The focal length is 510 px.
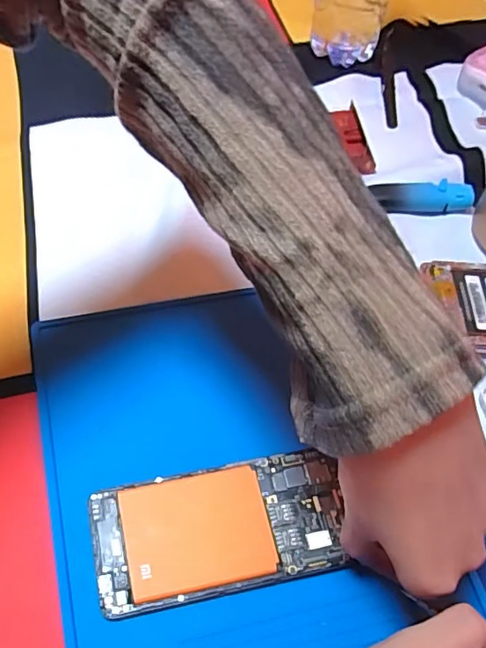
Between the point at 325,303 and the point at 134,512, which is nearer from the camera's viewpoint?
the point at 325,303

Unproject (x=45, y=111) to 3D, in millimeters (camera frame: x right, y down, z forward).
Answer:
(-165, -161, 476)

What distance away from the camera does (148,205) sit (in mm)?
509

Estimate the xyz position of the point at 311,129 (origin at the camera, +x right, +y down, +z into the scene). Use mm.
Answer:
(22, -59, 194)

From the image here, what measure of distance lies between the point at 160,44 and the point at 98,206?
32.7 centimetres

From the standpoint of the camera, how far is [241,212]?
191 millimetres

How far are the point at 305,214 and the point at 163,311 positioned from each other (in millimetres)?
201

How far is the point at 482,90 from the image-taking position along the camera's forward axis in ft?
1.758

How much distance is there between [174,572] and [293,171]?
197 millimetres

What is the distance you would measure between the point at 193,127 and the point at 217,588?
211 millimetres

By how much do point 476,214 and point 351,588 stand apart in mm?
319

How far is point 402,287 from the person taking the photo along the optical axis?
17.9 cm

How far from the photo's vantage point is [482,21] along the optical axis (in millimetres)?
638

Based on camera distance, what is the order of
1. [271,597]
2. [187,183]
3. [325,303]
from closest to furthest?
[325,303]
[187,183]
[271,597]

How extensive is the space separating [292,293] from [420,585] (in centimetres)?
13.0

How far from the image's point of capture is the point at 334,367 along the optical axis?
17.4cm

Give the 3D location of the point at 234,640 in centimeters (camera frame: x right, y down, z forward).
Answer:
(-0.5, 16.7, 23.2)

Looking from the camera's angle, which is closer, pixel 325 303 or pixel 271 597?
pixel 325 303

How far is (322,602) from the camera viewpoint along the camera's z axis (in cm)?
24.9

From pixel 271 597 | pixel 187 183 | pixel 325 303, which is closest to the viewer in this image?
pixel 325 303

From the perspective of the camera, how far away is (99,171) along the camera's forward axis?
501 mm

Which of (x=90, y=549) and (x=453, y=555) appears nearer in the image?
(x=453, y=555)

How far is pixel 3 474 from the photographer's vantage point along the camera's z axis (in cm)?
29.0
